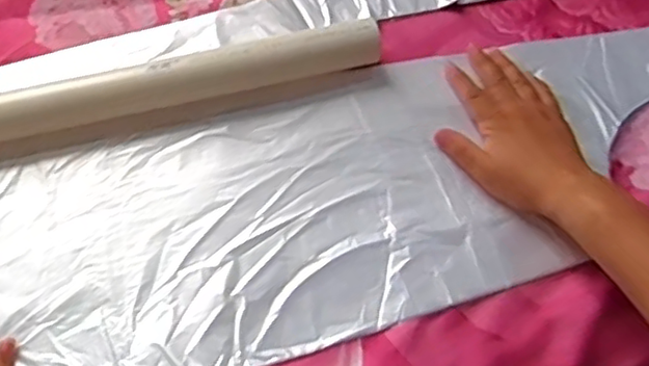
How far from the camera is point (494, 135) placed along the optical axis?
531 mm

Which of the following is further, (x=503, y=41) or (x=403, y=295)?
(x=503, y=41)

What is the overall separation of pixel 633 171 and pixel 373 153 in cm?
21.0

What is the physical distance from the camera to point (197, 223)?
506mm

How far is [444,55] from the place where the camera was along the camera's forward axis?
586mm

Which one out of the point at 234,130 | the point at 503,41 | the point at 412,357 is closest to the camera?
the point at 412,357

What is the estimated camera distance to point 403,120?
55.9 centimetres

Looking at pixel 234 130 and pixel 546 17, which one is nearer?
pixel 234 130

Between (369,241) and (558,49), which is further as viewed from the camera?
(558,49)

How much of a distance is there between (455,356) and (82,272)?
11.13 inches

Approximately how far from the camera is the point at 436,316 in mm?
503

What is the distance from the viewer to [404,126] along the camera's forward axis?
55.7 cm

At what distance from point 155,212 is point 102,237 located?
0.147 feet

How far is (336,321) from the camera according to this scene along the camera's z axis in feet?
1.627

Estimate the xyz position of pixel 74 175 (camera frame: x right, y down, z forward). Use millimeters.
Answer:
(-203, -6, 509)

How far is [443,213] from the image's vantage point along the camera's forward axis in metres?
0.533

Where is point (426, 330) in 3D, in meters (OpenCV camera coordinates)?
(0.072, 0.107, 0.499)

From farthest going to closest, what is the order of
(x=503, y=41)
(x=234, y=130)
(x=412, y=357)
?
(x=503, y=41) > (x=234, y=130) > (x=412, y=357)

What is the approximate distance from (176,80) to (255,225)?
0.437 ft

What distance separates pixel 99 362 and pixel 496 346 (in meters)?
0.289

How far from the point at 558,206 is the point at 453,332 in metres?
0.119

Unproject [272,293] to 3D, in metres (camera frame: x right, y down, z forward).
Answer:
(-0.041, 0.083, 0.495)

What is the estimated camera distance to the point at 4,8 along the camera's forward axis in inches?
21.87
